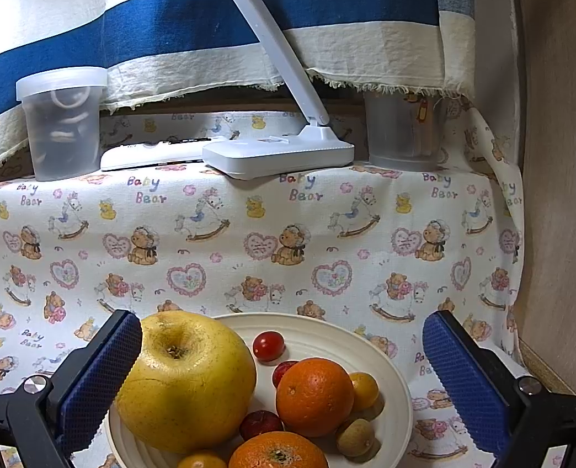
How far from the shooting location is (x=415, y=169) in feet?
0.985

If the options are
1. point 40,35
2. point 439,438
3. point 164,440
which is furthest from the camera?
point 40,35

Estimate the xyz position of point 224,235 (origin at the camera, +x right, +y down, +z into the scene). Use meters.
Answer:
(-0.054, 0.001, 0.287)

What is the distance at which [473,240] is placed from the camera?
30.2cm

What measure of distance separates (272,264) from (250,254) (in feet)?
0.071

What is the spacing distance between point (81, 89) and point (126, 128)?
0.108 metres

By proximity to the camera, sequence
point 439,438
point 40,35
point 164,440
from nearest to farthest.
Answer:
point 164,440, point 439,438, point 40,35

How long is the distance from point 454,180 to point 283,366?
226 mm

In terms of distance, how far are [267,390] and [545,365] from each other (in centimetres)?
26.0

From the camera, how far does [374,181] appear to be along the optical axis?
0.941ft

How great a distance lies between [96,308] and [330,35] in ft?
1.086

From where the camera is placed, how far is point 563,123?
21.3 cm

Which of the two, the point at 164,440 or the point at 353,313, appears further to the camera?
the point at 353,313

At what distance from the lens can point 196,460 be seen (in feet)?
0.469

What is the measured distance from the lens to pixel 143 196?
27.1 cm

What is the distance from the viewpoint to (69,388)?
0.062 m

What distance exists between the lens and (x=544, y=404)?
0.055 metres

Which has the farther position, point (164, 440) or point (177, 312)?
point (177, 312)

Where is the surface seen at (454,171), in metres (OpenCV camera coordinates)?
(0.167, -0.060, 0.306)

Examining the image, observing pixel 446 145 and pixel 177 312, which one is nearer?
pixel 177 312

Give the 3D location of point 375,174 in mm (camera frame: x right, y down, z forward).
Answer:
(77, -52, 288)

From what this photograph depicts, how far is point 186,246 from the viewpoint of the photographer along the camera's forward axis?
289 millimetres

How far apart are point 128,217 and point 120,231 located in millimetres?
17
